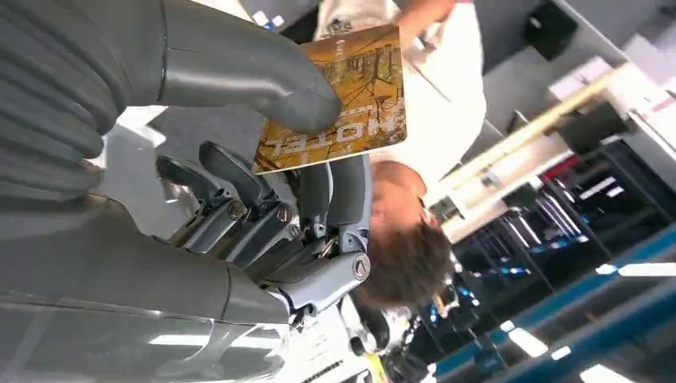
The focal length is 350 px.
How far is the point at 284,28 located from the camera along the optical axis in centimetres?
61.9

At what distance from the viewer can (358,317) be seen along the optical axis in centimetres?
170.9

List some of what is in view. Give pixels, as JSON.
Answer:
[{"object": "card", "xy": [346, 97]}]
